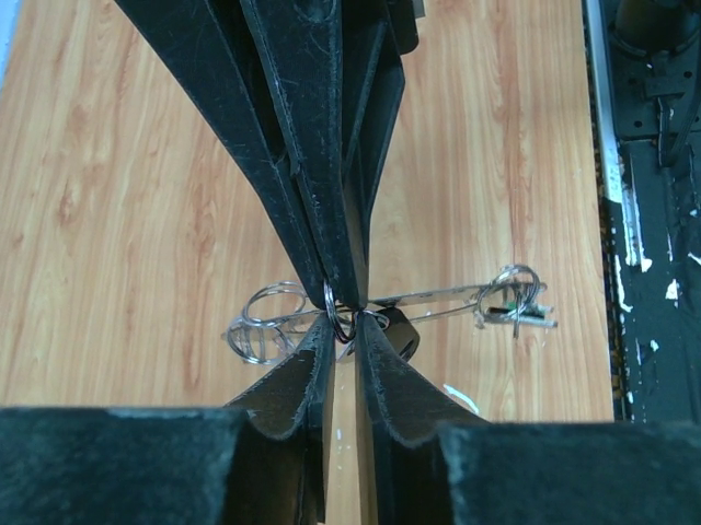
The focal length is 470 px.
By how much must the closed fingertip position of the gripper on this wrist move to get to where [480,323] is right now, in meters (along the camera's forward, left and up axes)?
(0.239, -0.108, -0.031)

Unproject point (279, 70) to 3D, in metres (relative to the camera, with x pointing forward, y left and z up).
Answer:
(0.100, 0.015, 0.041)

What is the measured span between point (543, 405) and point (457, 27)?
356 millimetres

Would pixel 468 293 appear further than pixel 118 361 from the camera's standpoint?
No

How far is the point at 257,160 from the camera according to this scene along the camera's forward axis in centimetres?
11.1

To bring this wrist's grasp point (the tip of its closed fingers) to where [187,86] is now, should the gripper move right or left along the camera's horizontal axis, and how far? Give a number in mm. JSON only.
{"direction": "left", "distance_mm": 34}

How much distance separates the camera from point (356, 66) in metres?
0.13

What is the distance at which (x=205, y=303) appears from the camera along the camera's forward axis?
46.2 centimetres

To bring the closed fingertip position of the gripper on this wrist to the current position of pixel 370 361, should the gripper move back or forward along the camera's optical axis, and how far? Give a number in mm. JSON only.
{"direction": "back", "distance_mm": 47}

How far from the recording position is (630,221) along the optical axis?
0.38 m

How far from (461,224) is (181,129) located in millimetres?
326

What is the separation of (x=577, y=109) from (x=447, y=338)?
229 millimetres

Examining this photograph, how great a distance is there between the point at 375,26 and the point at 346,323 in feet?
0.27

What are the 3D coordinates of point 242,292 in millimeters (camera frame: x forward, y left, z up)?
(454, 103, -29)

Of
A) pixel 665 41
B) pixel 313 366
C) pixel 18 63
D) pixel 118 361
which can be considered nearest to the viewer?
pixel 313 366

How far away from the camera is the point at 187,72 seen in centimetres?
10.2

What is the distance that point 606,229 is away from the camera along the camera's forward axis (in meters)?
0.38

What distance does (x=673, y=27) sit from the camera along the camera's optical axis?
368mm

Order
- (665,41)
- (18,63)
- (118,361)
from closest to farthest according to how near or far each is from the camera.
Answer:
(665,41), (118,361), (18,63)

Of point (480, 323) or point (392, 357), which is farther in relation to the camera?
point (480, 323)

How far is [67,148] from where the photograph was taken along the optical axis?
565 millimetres

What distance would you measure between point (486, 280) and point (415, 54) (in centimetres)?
23.7

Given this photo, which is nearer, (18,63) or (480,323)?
(480,323)

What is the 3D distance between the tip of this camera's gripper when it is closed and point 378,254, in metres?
0.28

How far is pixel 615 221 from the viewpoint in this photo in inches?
14.99

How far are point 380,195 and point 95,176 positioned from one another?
1.108 ft

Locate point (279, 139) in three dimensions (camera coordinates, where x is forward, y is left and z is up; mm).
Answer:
(112, 17, 29)
